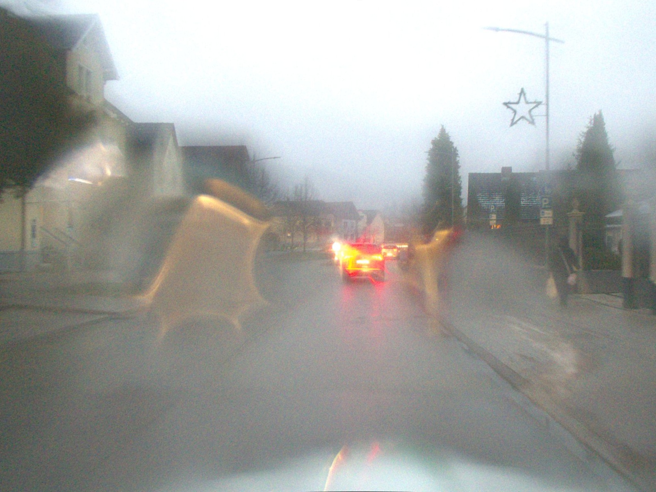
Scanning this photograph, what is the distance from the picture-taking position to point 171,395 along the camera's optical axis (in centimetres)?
688

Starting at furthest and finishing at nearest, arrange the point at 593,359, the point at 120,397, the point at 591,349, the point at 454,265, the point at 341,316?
1. the point at 454,265
2. the point at 341,316
3. the point at 591,349
4. the point at 593,359
5. the point at 120,397

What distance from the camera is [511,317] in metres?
14.1

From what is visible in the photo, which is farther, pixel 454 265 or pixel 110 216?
pixel 110 216

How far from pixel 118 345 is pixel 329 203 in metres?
38.3

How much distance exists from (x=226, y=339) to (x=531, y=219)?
13755mm

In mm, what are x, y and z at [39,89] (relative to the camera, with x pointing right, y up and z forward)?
(-8787, 4530, 20538)

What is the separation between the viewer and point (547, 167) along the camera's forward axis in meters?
21.4

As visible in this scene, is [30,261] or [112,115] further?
[112,115]

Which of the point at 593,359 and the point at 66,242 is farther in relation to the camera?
the point at 66,242

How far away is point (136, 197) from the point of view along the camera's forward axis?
156ft

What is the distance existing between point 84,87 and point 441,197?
3273 cm

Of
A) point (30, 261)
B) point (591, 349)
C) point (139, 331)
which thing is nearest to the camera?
point (591, 349)

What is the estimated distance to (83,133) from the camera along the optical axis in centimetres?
2164

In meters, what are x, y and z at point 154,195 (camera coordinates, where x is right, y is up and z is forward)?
(-12.29, 3.42, 47.67)

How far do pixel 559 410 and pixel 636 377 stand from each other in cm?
161

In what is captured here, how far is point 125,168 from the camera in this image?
138 ft

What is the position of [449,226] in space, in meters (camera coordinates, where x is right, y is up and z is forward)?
(10.31, 1.59, 55.52)

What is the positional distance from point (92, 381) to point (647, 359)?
6.71 m

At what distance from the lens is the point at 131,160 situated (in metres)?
49.1

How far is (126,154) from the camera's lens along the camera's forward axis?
42272 mm

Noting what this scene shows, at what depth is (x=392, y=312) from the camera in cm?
1595

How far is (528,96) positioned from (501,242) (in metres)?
11.0
